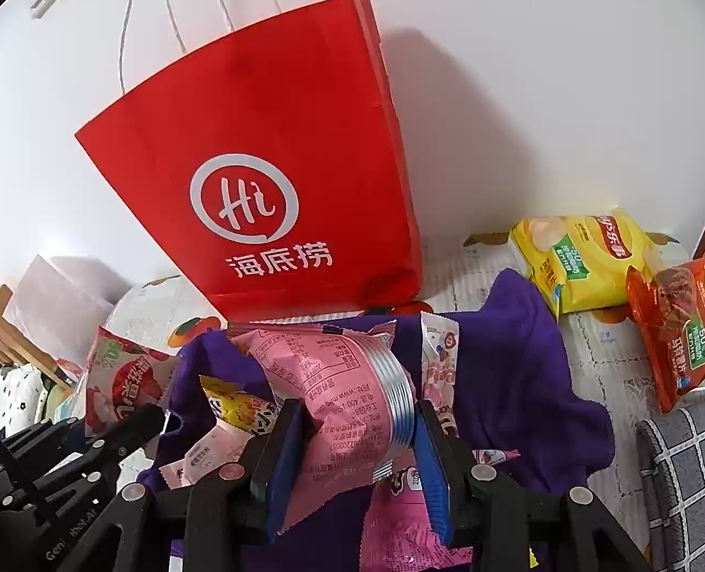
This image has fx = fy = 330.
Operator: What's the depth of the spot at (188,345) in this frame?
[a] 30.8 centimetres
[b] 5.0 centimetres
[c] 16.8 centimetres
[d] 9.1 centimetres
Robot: a
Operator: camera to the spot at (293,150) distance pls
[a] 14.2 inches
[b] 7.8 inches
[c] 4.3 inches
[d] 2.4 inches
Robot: b
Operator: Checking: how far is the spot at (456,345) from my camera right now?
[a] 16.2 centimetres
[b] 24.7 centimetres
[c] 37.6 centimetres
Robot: b
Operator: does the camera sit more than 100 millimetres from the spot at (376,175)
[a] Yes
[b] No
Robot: a
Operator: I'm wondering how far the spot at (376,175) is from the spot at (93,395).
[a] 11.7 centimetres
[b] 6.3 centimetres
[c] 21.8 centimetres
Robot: c
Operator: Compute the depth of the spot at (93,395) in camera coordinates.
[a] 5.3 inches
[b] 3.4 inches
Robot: a
